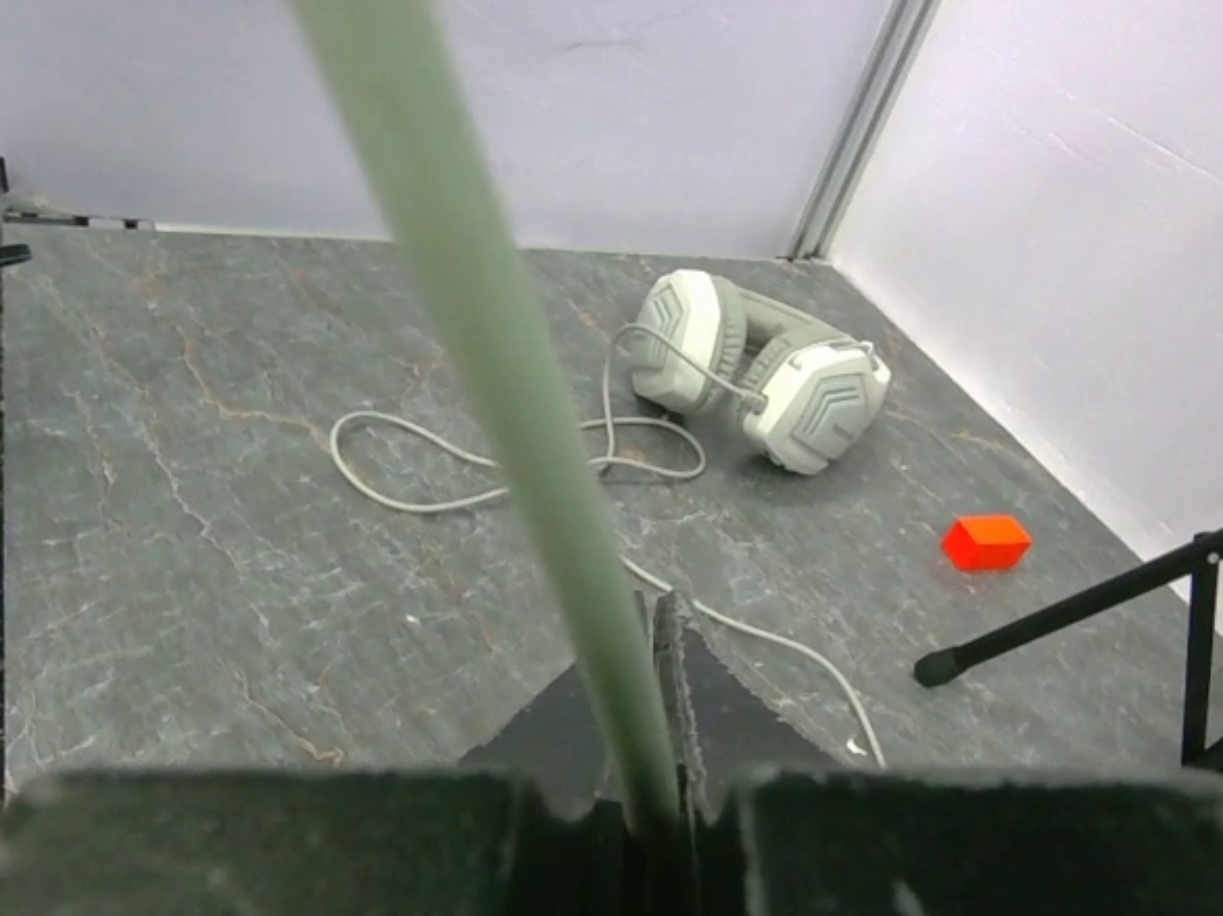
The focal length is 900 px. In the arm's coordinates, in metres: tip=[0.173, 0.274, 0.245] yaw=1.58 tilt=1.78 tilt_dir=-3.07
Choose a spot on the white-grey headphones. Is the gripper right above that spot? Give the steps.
White-grey headphones: pixel (817, 376)
Spot straight below the gripper: below the picture
Gap right in the picture ≈ 0.144 m
Gap up in the picture ≈ 0.370 m
Picture right, in the arm's axes = (cos(yaw), sin(yaw)) = (cos(1.58), sin(1.58)) = (-0.009, 1.000)
Picture up, in the arm's axes = (-sin(yaw), cos(yaw)) = (-1.000, -0.009)
Move = gap right × picture right + gap up × picture up = 0.144 × (-0.009, 1.000) + 0.370 × (-1.000, -0.009) = (-0.371, 0.141) m
Target = tip + move = (0.173, 0.274) + (-0.371, 0.141) = (-0.198, 0.415) m
Length of the move = √((-0.371)² + 0.141²) = 0.397 m
Lined up (within 0.02 m)? 0.397 ≥ 0.02, so no
